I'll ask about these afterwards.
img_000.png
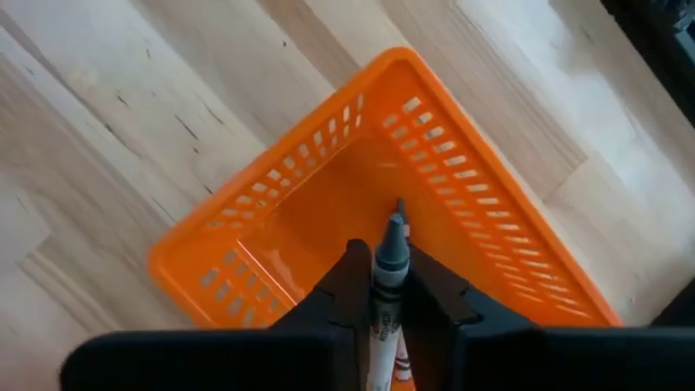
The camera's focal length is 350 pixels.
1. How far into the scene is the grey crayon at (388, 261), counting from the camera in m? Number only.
0.086
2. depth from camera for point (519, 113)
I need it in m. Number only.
0.185
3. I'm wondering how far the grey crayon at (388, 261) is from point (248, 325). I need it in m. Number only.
0.074
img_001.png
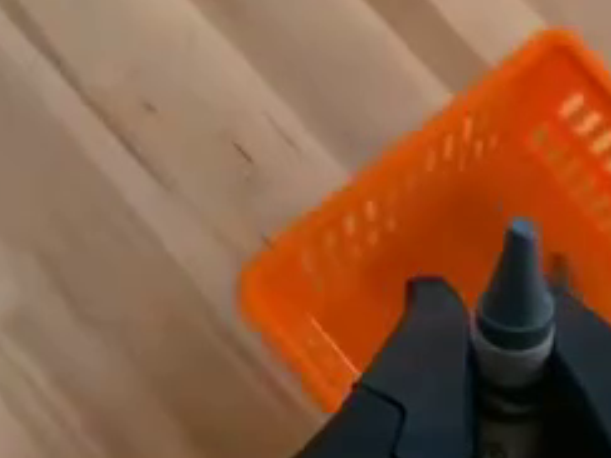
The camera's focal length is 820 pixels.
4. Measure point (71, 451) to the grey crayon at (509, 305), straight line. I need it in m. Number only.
0.191
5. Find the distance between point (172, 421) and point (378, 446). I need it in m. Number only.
0.191
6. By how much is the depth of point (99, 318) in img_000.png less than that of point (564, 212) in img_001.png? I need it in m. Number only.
0.091
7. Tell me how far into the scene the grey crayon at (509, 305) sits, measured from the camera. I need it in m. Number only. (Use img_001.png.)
0.083
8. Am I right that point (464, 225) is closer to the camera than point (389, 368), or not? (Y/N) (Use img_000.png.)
N.
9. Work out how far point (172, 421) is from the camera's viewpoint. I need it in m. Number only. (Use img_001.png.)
0.247
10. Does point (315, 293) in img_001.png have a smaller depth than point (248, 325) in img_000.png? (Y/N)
N.
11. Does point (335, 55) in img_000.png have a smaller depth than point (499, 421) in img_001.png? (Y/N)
N.
